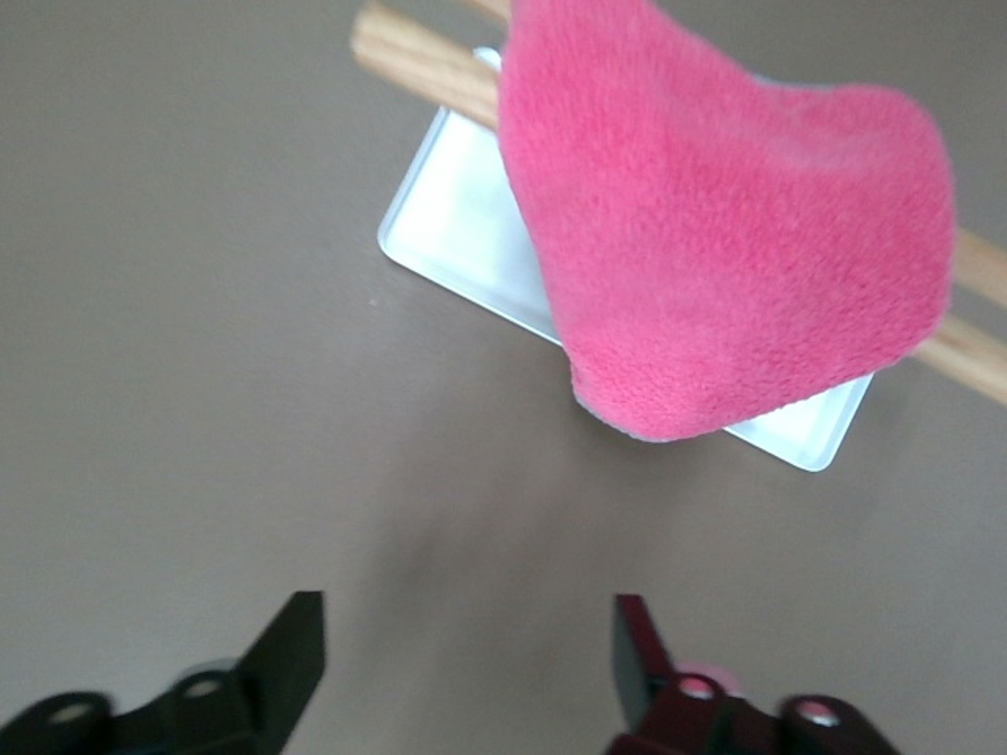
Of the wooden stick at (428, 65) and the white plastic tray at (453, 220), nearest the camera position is the wooden stick.
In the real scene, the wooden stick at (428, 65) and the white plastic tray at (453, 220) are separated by 5.2 inches, point to point.
